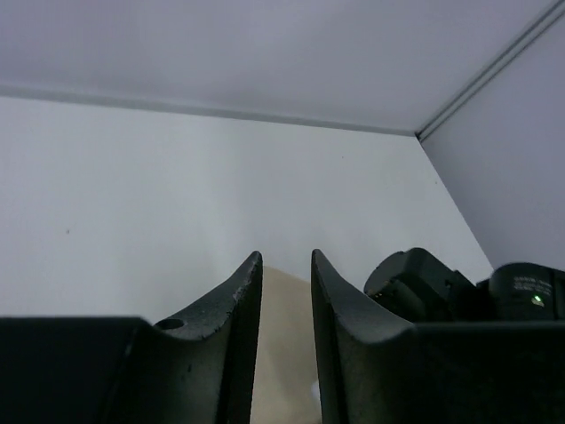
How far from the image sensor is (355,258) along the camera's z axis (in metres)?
0.58

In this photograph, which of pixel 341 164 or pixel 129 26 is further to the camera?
pixel 341 164

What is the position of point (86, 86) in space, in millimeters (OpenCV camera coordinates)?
(-277, -177, 492)

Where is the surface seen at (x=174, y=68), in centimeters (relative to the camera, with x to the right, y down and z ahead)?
(-15.9, -21.1, 51.5)

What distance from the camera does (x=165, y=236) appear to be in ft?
1.47

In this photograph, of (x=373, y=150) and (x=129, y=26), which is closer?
(x=129, y=26)

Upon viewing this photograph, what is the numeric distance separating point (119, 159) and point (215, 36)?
0.22m

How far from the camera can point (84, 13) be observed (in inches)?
16.19

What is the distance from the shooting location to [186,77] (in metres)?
0.53

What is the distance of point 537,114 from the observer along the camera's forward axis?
2.310ft

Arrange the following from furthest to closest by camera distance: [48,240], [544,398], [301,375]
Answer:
[301,375] → [48,240] → [544,398]

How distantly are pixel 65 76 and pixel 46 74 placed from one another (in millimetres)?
21

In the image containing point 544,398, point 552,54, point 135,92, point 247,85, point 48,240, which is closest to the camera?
point 544,398

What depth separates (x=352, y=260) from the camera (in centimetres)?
57.2

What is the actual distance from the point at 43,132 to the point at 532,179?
0.88 meters

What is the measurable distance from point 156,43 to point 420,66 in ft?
1.63

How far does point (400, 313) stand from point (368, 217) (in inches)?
13.81

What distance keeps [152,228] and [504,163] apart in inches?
29.31

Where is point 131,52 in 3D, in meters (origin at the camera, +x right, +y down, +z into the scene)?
(-0.204, -0.216, 0.470)

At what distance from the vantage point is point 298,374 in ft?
1.43

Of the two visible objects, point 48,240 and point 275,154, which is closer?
point 48,240

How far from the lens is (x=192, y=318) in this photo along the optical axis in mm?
81

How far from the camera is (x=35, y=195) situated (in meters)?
0.40
